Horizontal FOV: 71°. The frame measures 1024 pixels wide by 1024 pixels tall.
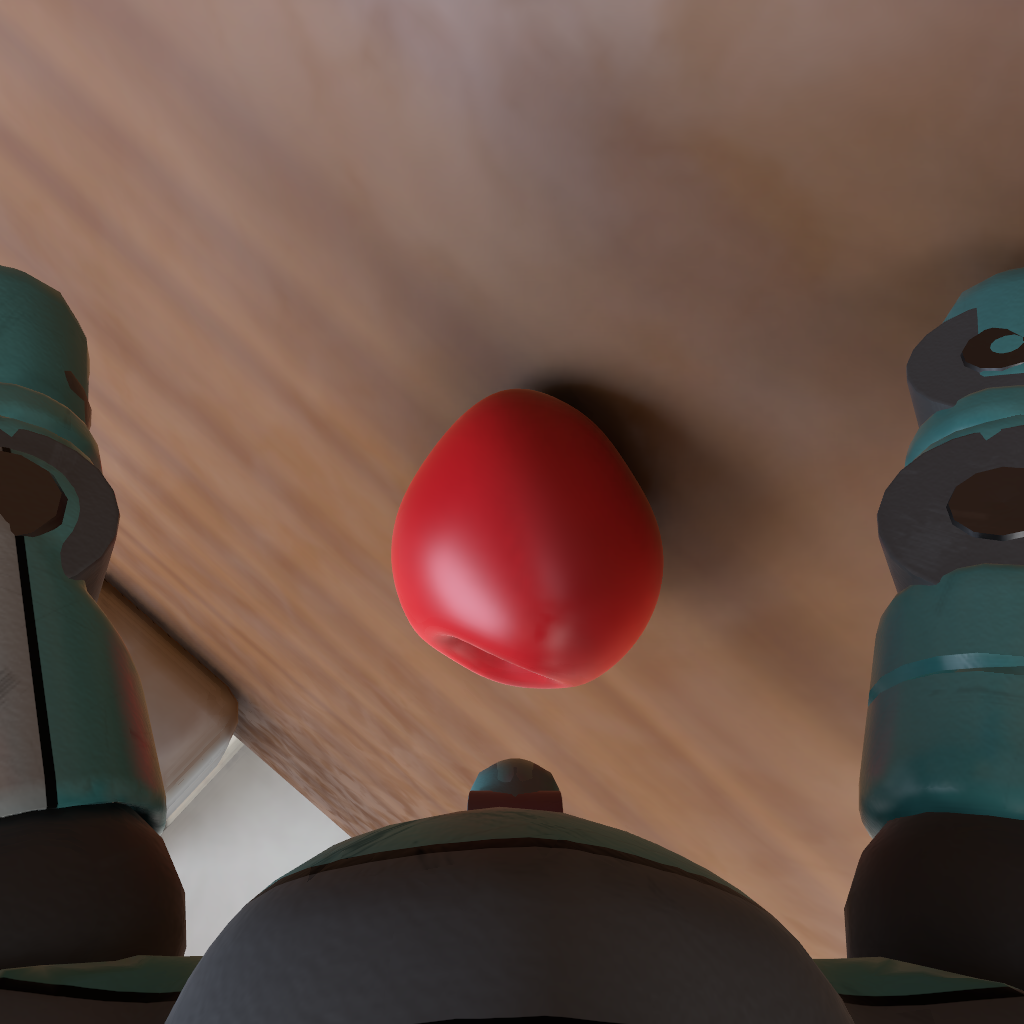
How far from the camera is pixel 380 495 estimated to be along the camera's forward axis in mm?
246

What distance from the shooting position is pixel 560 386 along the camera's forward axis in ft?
0.550

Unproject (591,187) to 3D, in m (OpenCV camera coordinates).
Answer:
(0.015, -0.059, 0.132)

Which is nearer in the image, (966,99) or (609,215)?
(966,99)

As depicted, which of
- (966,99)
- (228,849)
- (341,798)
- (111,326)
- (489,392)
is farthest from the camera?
(228,849)

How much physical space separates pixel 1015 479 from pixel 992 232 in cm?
5.2

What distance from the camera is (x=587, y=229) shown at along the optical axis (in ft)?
0.452

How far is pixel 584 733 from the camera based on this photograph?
0.905 feet

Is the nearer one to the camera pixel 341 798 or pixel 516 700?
pixel 516 700

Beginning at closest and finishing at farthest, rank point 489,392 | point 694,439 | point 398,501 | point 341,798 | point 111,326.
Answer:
point 694,439, point 489,392, point 398,501, point 111,326, point 341,798

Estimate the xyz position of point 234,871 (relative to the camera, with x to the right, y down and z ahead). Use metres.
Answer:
(-0.853, 1.105, 2.215)

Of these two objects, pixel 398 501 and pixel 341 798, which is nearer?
pixel 398 501

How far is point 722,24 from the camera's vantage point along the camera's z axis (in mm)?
105

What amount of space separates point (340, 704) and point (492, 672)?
0.288 m

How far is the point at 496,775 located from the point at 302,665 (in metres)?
0.281

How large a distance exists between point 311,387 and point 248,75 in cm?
8.8

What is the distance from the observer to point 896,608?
2.84 inches

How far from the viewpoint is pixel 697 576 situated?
184 mm

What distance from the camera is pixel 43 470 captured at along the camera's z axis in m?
0.073

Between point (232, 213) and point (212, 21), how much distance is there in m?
0.047

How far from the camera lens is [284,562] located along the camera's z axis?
1.096 feet

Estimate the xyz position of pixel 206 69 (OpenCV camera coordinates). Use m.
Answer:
(-0.070, -0.102, 0.165)

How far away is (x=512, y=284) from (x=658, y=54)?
54 mm
